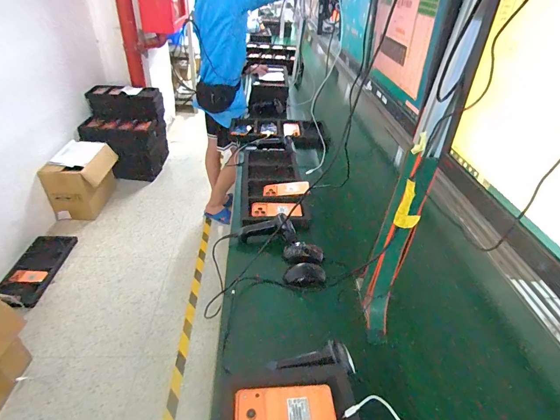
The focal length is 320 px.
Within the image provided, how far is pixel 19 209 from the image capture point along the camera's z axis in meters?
1.627

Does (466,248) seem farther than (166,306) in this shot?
No

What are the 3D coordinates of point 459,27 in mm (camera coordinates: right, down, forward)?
(257, -262, 462)

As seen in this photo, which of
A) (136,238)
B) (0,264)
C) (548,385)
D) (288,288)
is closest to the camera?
(548,385)

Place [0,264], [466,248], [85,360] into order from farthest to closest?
[0,264]
[85,360]
[466,248]

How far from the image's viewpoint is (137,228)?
6.366ft

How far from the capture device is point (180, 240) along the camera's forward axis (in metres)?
1.900

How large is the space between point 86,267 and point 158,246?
0.365 m

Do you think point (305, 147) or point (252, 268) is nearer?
point (252, 268)

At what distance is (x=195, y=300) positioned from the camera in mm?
1573

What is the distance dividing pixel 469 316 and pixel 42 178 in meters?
2.049

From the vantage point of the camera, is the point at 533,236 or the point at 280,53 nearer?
the point at 533,236

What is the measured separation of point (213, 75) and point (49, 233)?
1.262 meters

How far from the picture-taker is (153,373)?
4.293ft

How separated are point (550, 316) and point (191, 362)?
124.2 centimetres

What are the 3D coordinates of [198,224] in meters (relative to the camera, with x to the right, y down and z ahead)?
(-0.507, 0.089, 2.006)

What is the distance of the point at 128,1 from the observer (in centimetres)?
231.4

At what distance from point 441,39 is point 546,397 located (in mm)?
609

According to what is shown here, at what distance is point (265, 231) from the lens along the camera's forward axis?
907mm

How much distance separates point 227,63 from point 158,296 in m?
1.181

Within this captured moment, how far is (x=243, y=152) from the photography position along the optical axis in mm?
1328

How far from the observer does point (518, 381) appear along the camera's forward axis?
568mm

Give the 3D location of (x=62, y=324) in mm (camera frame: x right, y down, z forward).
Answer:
(-975, 512, 1442)
